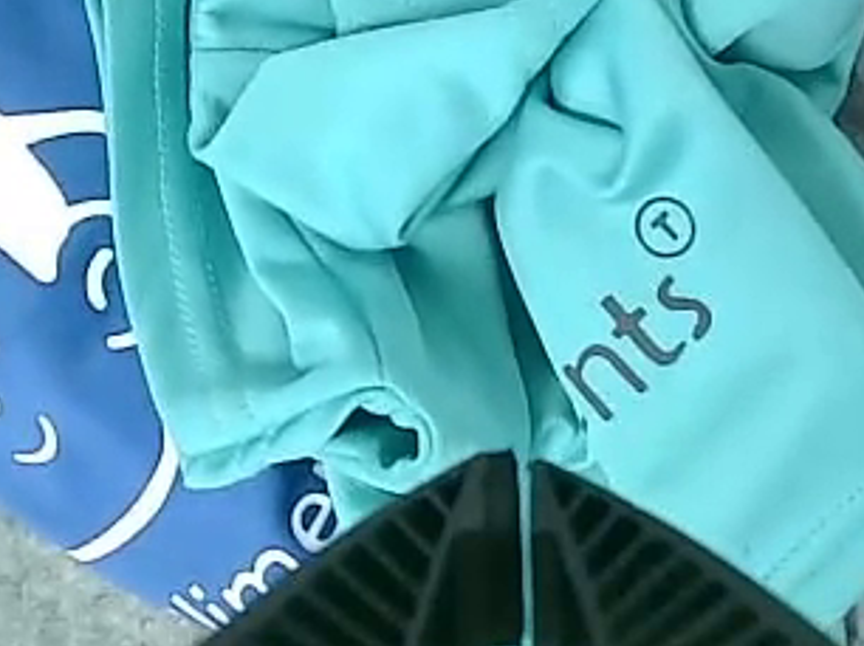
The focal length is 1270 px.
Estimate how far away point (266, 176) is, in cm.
23.2
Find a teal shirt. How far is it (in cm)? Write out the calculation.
Location: (489, 170)
Endpoints: (118, 244), (863, 33)
Span in the image = sqrt((863 - 118)^2 + (244 - 33)^2) = 774 px
Real span ≈ 15.0 cm
Depth = focal length * real span / span in the image = 1270 * 15.0 / 774 = 24.6 cm
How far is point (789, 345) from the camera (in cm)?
23.1
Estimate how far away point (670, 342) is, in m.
0.235
